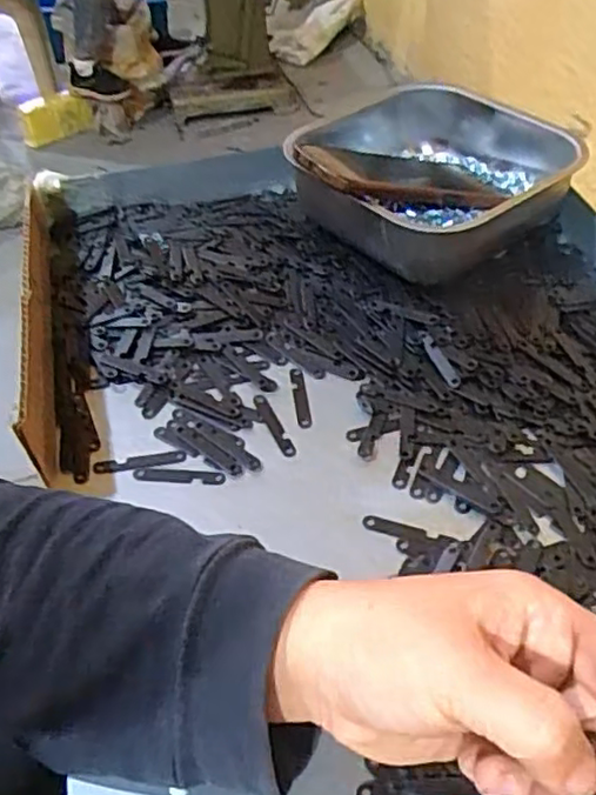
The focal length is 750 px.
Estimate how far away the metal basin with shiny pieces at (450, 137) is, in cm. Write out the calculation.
Endpoints: (282, 154), (589, 154)
Physical size ~ 23.3 cm
Size in the image = 589 - 282 = 307 px
Distance from the camera = focal length * physical size / size in the image = 750 * 23.3 / 307 = 56.9 cm
